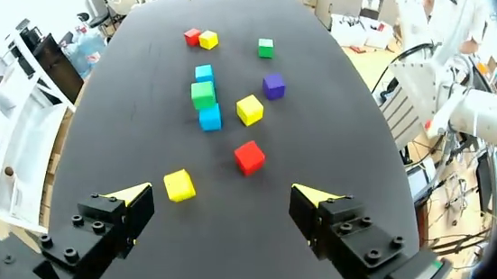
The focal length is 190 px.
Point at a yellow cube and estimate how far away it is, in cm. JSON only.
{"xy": [180, 184], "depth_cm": 22.9}
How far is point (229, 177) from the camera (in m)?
0.258
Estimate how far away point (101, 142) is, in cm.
30.9
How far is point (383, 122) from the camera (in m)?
0.272
